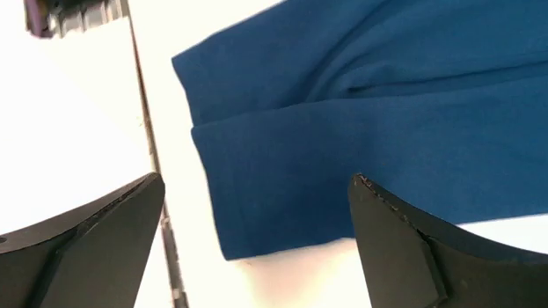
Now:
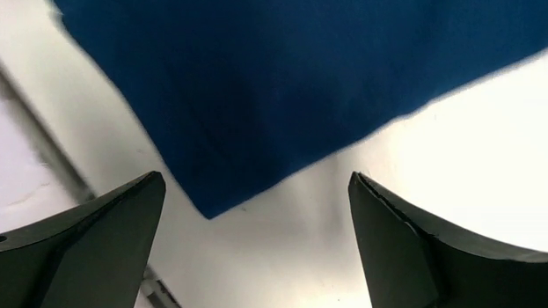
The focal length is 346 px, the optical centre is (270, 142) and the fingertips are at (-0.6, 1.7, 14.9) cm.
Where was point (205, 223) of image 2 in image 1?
[224, 264]
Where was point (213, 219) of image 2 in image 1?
[230, 264]
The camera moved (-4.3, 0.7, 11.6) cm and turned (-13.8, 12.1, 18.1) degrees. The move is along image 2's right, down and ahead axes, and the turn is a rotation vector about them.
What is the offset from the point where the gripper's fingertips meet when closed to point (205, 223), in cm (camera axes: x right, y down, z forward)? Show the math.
In image 1: (224, 264)
Lens distortion: small
Without the rotation = (224, 264) rotated by (13.8, -12.1, -18.1) degrees = (180, 199)
Disparity in x = 180 - 205 = -25 px
Pixels from centre = 180 - 270 = -90 px
Depth = (focal length * move right - pixels from centre * move ahead) / disparity = (346 * (-4.3) - (-90) * 11.6) / (-25) = (-1487.8 - (-1044)) / (-25) = -443.8 / (-25) = 17.8 cm
Right of the camera = (x - centre x) * depth / focal length = (205 - 270) * 17.8 / 346 = -3.3 cm
Down from the camera = (y - centre y) * depth / focal length = (223 - 142) * 17.8 / 346 = 4.2 cm
Offset = (right, down, depth) - fingertips = (-3.3, 4.2, 17.8) - (-0.6, 1.7, 14.9) = (-2.7, 2.5, 2.9) cm
Between the fingers? no
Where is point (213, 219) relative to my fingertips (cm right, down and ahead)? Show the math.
In image 1: (230, 264)
Lens distortion: small
Without the rotation = (230, 264) rotated by (13.8, -12.1, -18.1) degrees = (185, 197)
Disparity in x = 185 - 213 = -28 px
Pixels from centre = 185 - 270 = -85 px
Depth = (focal length * move right - pixels from centre * move ahead) / disparity = (346 * (-4.3) - (-85) * 11.6) / (-28) = (-1487.8 - (-986)) / (-28) = -501.8 / (-28) = 17.9 cm
Right of the camera = (x - centre x) * depth / focal length = (213 - 270) * 17.9 / 346 = -2.9 cm
Down from the camera = (y - centre y) * depth / focal length = (219 - 142) * 17.9 / 346 = 4.0 cm
Offset = (right, down, depth) - fingertips = (-2.9, 4.0, 17.9) - (-0.6, 1.7, 14.9) = (-2.3, 2.3, 3.0) cm
Between the fingers? no
